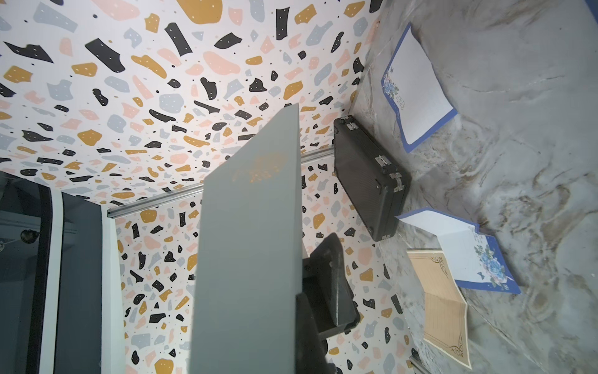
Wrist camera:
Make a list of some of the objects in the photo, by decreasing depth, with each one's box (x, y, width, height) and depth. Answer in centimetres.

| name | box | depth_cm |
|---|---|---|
| black hard case | [334, 115, 77, 127] | 46.1 |
| blue bordered floral paper | [381, 23, 76, 130] | 43.3 |
| beige folded paper | [407, 250, 65, 119] | 41.6 |
| blue bordered floral paper | [396, 208, 125, 86] | 32.4 |

